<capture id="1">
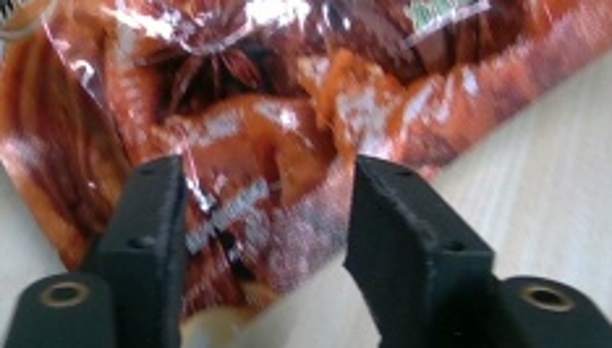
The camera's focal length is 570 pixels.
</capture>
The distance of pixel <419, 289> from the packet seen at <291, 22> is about 3.3 in.
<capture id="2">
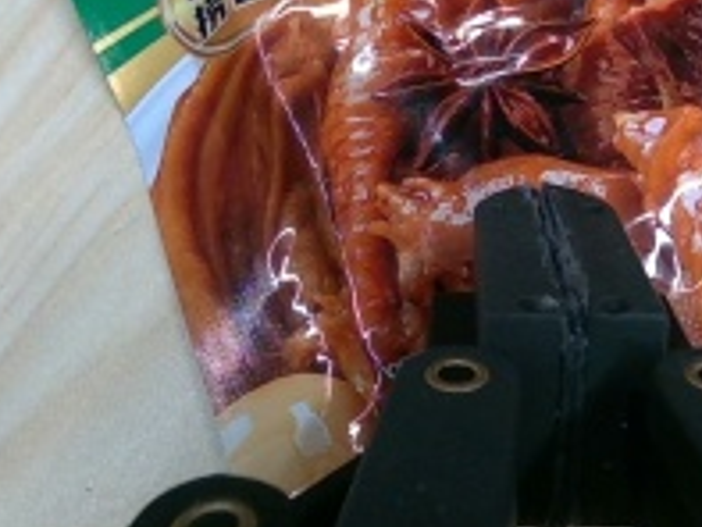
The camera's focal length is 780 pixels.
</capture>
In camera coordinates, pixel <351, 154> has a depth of 4.4 in.
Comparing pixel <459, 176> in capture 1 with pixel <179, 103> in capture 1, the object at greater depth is pixel <459, 176> in capture 1.
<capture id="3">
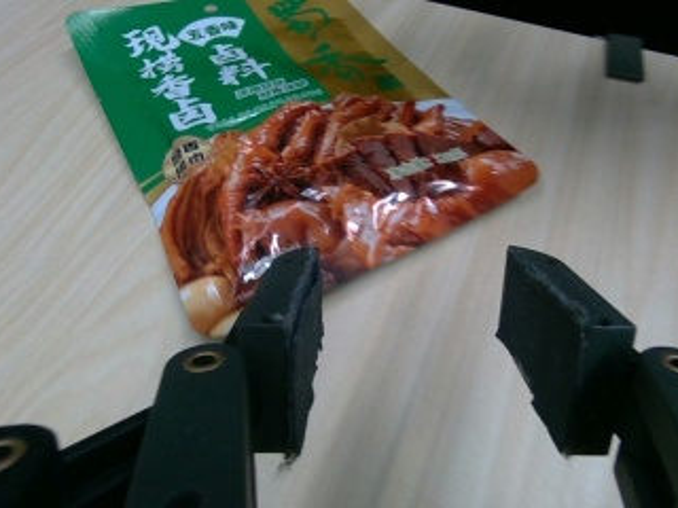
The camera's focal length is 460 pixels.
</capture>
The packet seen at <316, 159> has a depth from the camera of 8.3 in.
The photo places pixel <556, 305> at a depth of 3.0 in.
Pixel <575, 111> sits 9.4 in from the camera.
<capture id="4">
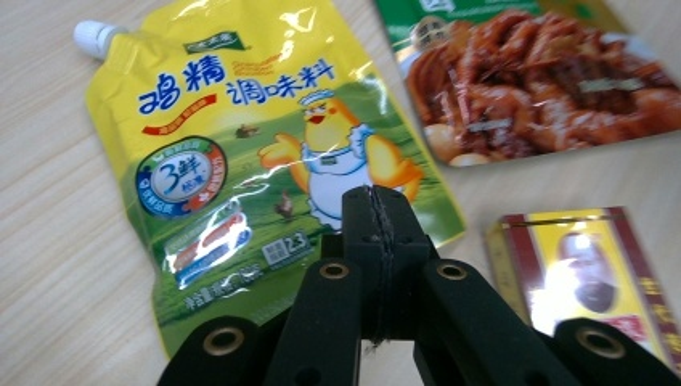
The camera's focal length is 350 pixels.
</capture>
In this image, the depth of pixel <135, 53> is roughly 7.5 in.
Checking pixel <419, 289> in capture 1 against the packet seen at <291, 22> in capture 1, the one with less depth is pixel <419, 289> in capture 1.
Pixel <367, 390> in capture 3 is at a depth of 6.3 in.
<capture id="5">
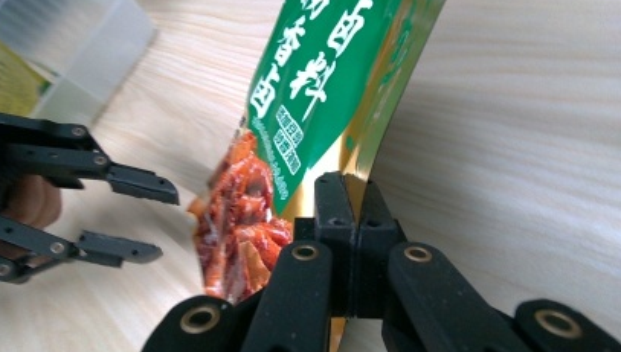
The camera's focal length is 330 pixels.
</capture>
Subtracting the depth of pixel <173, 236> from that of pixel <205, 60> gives 2.9 in.
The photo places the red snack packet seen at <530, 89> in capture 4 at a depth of 7.8 in.
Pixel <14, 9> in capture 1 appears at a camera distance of 4.5 in.
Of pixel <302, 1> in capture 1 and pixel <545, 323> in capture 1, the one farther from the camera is pixel <302, 1> in capture 1.
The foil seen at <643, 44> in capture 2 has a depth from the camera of 4.4 in.
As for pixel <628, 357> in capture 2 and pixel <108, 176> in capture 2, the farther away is pixel <108, 176> in capture 2.
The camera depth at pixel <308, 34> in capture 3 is 10.8 in.
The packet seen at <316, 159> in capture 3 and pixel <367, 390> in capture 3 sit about 4.1 in from each other.
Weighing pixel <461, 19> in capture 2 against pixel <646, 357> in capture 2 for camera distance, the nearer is pixel <646, 357> in capture 2.
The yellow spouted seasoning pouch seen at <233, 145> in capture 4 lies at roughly 6.4 in from the camera.
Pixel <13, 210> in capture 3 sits 8.5 in from the camera.
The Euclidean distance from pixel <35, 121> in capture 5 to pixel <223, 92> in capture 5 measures 5.1 in.
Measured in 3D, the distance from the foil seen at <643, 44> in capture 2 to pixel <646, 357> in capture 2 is 2.4 in.
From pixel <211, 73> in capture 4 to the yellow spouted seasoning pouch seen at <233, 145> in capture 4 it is 2.0 in.
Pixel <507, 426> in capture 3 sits 6.0 in from the camera.
